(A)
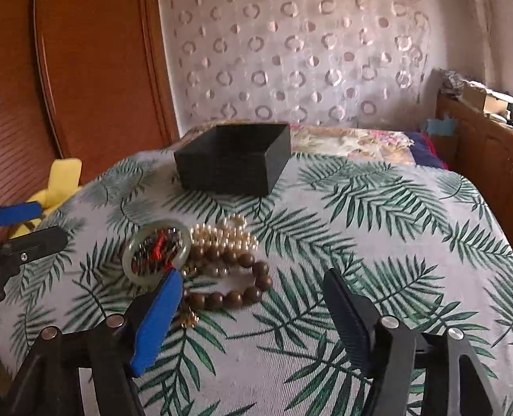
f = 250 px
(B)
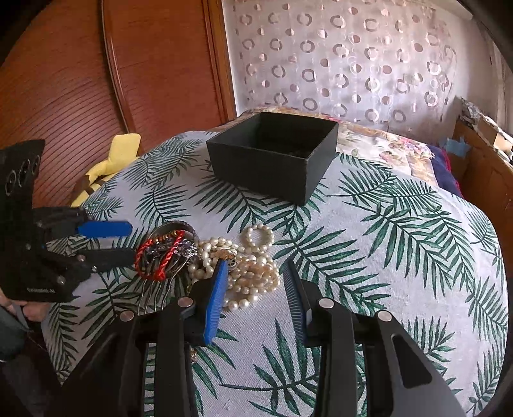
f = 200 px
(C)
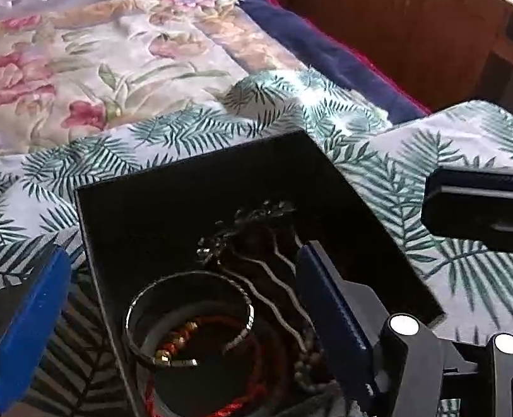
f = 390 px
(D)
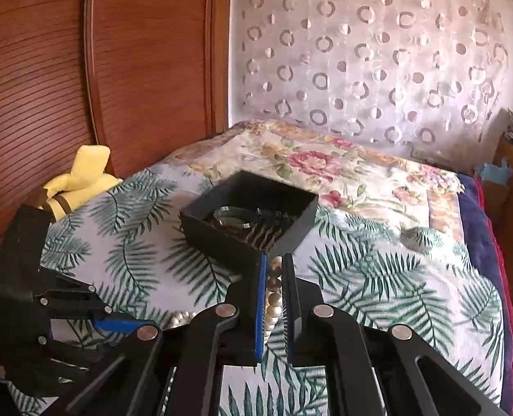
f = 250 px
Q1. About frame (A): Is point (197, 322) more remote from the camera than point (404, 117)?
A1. no

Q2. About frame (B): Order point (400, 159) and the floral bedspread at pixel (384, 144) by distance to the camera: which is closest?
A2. point (400, 159)

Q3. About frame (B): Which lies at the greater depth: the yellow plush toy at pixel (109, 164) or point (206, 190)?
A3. the yellow plush toy at pixel (109, 164)

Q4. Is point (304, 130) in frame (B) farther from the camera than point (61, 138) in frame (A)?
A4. no

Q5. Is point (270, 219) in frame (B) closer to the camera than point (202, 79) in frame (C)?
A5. yes

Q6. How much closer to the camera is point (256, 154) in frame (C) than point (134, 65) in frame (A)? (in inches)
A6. 32.9 inches

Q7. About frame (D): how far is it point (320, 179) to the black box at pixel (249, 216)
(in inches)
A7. 28.7 inches

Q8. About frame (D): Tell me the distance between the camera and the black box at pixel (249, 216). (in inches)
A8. 14.0 inches

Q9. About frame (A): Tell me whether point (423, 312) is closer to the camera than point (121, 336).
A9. no

